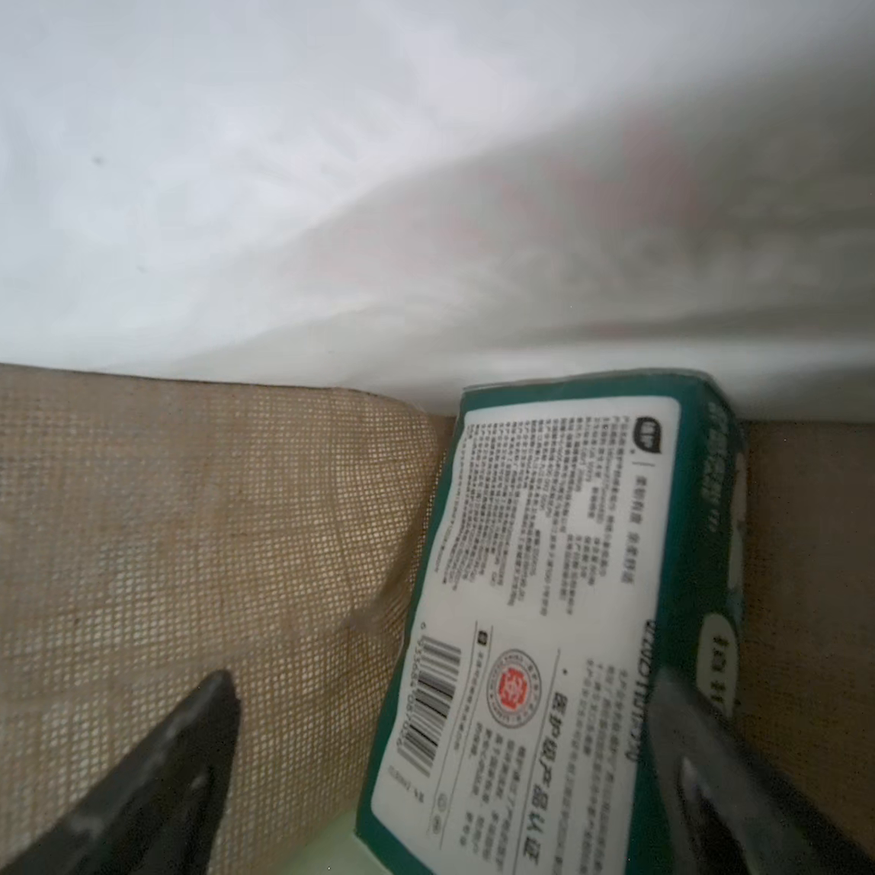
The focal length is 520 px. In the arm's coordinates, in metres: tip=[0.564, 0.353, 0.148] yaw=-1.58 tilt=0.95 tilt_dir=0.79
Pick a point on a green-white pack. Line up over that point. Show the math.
Green-white pack: pixel (583, 552)
Spot straight below the gripper: (580, 653)
Gap right in the image: about 0.000 m
Gap up in the image: about 0.022 m
Image right, in the arm's axes = (cos(yaw), sin(yaw)) = (cos(-1.58), sin(-1.58)) = (-0.009, -1.000)
Image up, in the arm's axes = (-sin(yaw), cos(yaw)) = (1.000, -0.009)
Move = gap right * image right + gap up * image up = 0.000 * (-0.009, -1.000) + 0.022 * (1.000, -0.009) = (0.022, 0.000) m
New position = tip + move = (0.564, 0.353) + (0.022, 0.000) = (0.586, 0.353) m
Distance to move = sqrt(0.022^2 + 0.000^2) = 0.022 m
Lined up already (within 0.02 m)? 0.022 >= 0.02, so no
